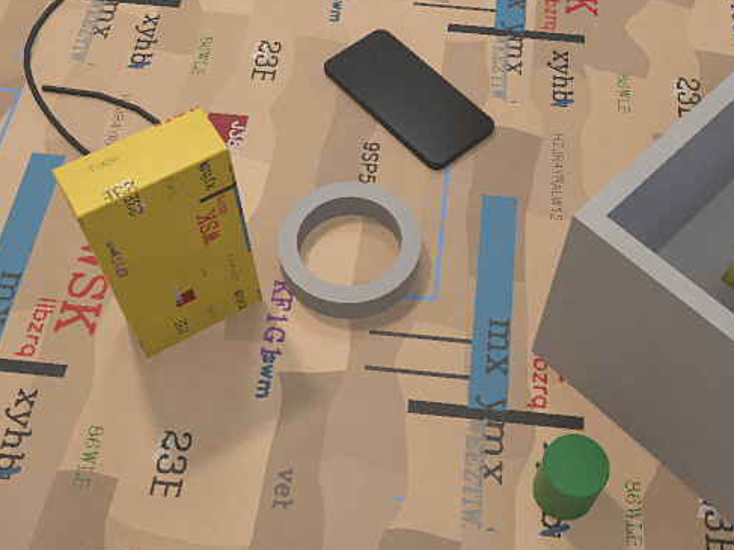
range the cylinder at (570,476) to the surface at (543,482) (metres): 0.019
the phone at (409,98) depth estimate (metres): 0.767
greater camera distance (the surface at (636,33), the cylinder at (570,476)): surface at (636,33)
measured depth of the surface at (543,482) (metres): 0.574
